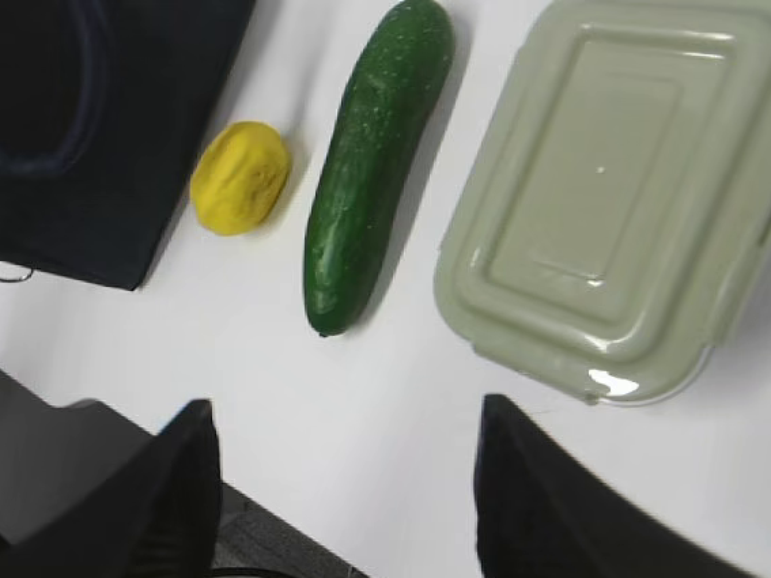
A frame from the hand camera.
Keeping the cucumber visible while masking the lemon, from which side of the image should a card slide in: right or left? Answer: left
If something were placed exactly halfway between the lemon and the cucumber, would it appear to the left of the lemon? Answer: no
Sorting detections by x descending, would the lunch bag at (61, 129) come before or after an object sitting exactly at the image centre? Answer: after
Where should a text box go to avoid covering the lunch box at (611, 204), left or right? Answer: left
